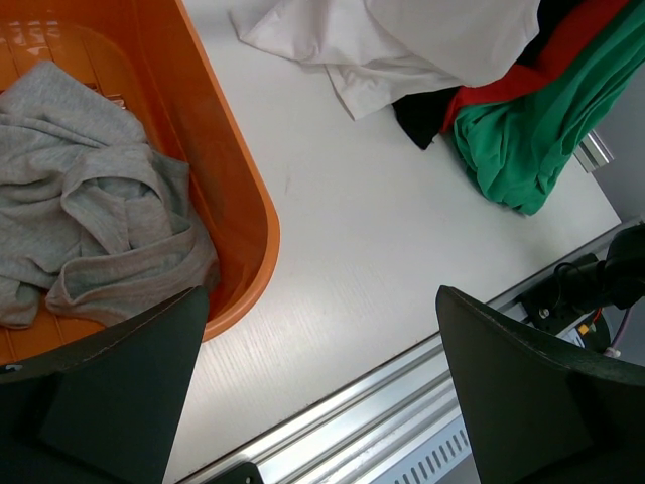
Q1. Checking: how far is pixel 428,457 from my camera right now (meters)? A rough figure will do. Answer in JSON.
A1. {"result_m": 0.42}

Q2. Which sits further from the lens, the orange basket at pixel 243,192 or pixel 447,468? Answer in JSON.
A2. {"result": "pixel 447,468"}

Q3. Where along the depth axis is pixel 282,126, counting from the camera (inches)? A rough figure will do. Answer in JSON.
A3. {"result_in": 20}

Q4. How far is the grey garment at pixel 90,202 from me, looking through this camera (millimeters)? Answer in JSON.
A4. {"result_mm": 284}

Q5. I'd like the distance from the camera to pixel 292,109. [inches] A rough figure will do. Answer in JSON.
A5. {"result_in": 20}

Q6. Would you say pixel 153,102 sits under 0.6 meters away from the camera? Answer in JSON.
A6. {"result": true}

